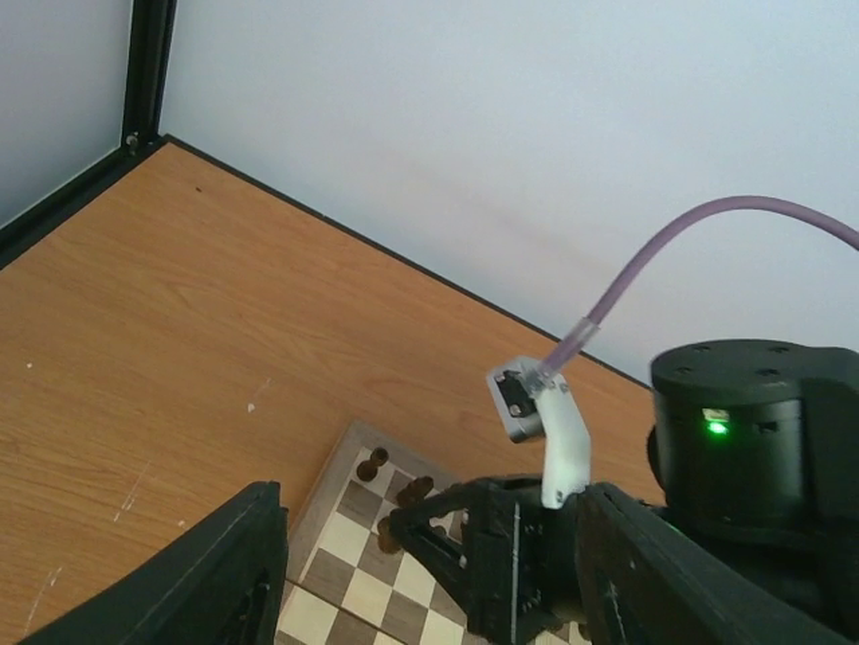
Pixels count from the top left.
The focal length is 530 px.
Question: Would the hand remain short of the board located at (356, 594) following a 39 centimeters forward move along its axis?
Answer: no

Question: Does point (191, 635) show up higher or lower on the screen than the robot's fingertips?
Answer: lower

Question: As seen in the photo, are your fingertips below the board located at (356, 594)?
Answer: no

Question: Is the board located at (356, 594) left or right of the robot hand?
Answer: left

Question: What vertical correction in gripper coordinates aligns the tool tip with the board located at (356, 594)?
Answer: down 24.8 centimeters

